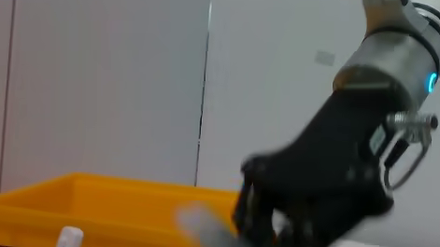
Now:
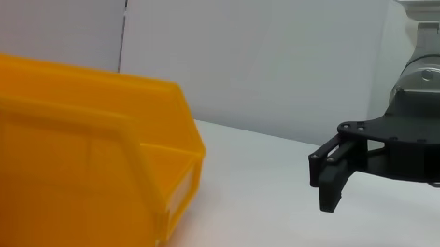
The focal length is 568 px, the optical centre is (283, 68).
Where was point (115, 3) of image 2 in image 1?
[191, 112]
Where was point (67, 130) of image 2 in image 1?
out of view
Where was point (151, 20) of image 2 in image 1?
[225, 126]
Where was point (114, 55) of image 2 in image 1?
[191, 163]
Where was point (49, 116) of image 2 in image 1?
[130, 239]
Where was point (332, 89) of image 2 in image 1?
[410, 187]
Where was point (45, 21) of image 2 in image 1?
[127, 135]
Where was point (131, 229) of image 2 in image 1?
out of view
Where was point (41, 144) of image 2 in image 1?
out of view
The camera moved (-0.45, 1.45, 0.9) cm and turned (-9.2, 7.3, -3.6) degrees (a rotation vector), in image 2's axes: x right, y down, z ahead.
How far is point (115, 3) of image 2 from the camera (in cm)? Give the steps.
Match in image 1: (191, 112)
Lens distortion: small
With the camera's turn undone = (191, 112) rotated by (9.2, -7.3, 3.6) degrees = (115, 12)
Disparity in y = 12 - 3 = 9 px, too small to triangulate
Depth by eye ~ 87.9 cm
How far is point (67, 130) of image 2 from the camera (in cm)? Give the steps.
Match in image 1: out of view, so can't triangulate
Depth by eye ~ 39.7 cm
